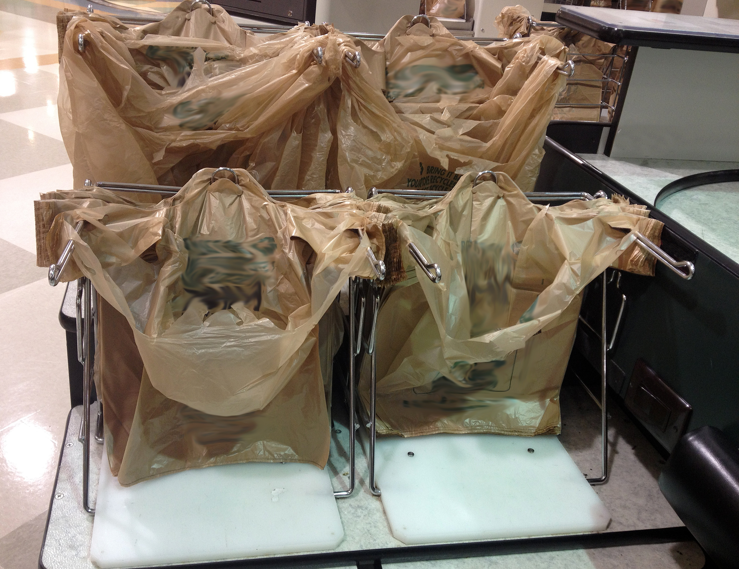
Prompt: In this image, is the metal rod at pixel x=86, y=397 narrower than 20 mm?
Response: yep

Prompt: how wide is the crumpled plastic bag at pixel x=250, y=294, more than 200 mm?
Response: yep

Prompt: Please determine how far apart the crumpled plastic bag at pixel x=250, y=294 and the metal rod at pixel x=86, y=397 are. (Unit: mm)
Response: about 236 mm

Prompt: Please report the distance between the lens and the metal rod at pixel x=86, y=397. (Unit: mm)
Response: about 1107 mm

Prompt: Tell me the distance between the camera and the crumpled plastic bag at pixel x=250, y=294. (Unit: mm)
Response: about 1097 mm

